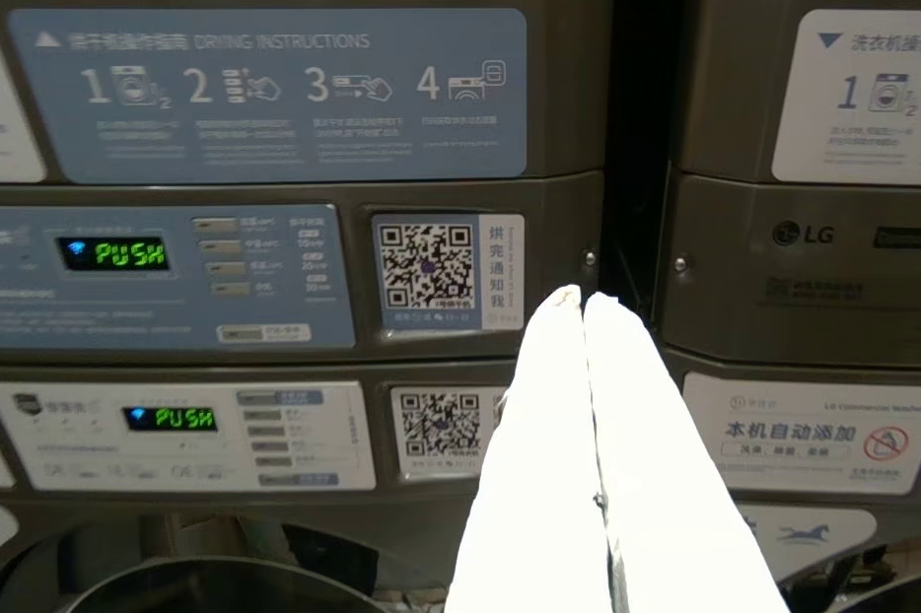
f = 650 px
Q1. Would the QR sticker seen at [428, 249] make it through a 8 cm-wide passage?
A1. Yep.

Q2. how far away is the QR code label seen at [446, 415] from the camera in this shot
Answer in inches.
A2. Approximately 20.0 in.

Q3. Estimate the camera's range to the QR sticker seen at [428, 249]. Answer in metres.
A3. Approximately 0.438 m.

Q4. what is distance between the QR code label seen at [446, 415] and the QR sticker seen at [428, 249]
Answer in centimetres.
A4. Approximately 13.8 cm.

